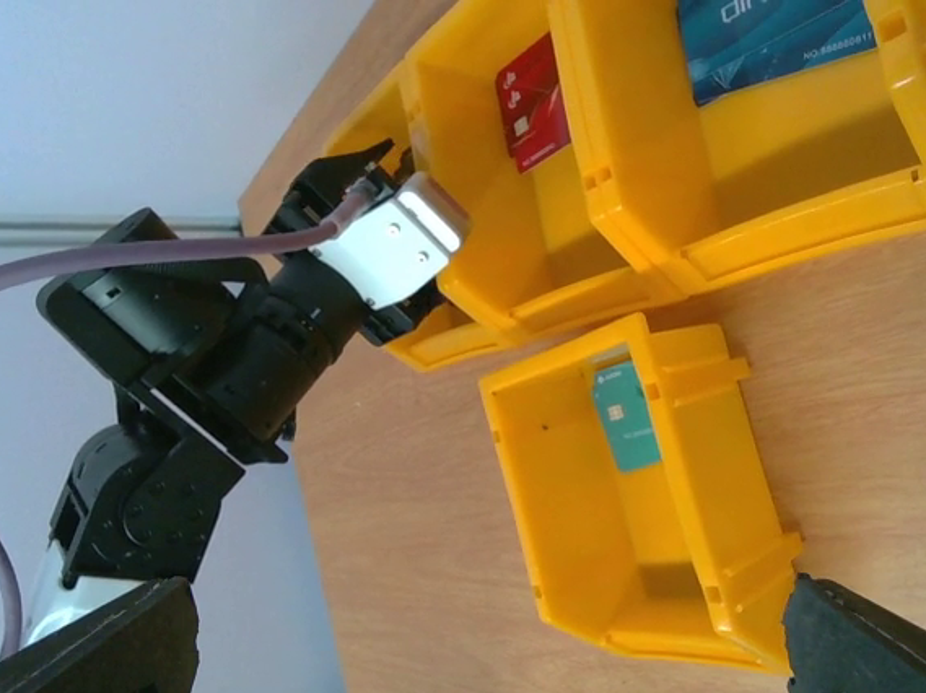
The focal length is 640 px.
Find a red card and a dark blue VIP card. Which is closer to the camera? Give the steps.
Red card: pixel (528, 85), depth ≈ 37.8 cm
Dark blue VIP card: pixel (741, 41), depth ≈ 29.1 cm
Depths: 29.1 < 37.8
Closer to the camera: dark blue VIP card
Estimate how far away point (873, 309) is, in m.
0.273
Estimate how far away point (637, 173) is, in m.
0.280
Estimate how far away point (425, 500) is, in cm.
57.5
